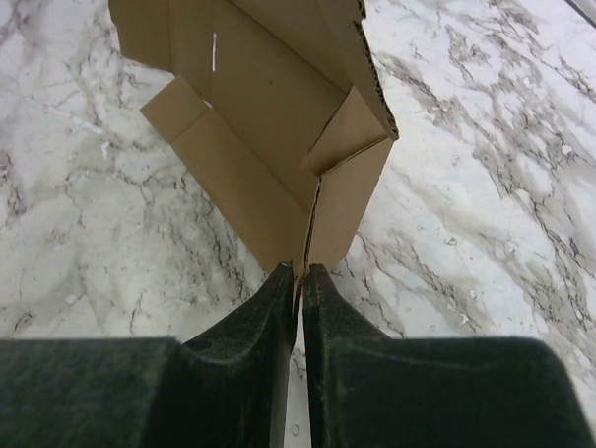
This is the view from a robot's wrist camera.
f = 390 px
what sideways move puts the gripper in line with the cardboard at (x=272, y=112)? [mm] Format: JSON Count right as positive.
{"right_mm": -19}
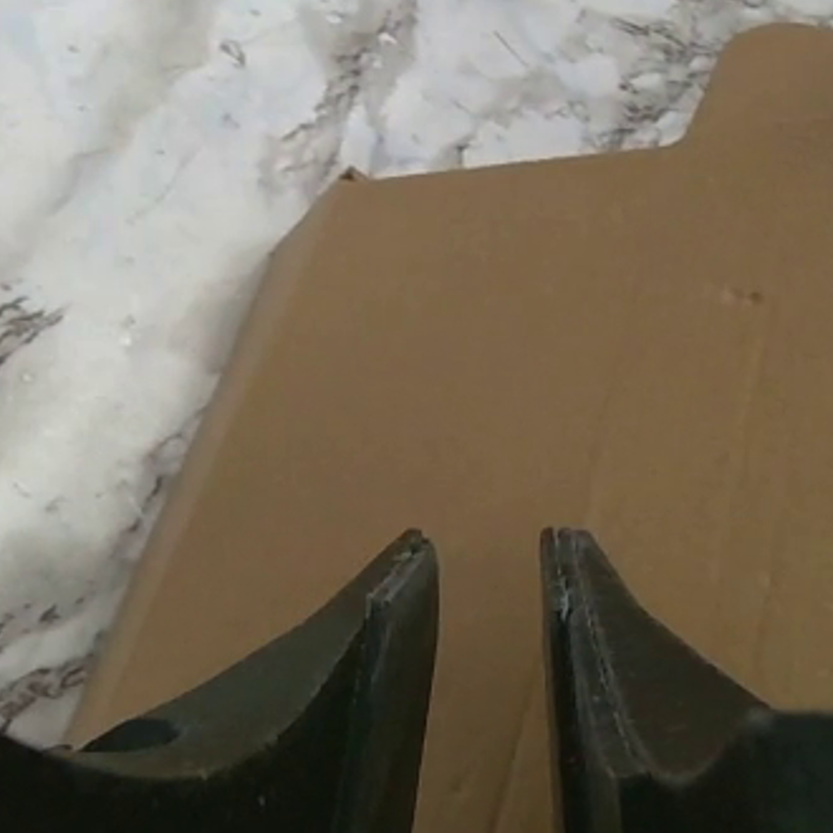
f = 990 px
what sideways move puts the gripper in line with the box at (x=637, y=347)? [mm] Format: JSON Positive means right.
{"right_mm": 26}
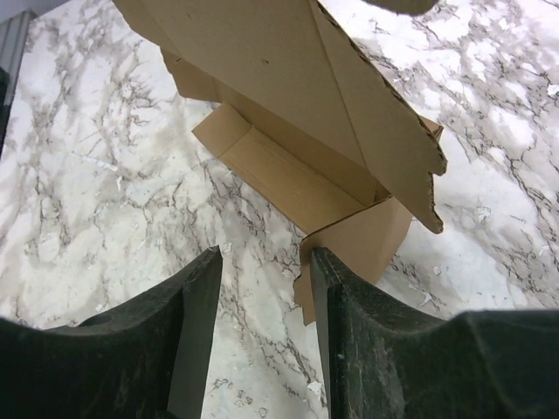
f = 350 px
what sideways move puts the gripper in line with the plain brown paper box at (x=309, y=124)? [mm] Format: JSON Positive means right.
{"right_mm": 21}
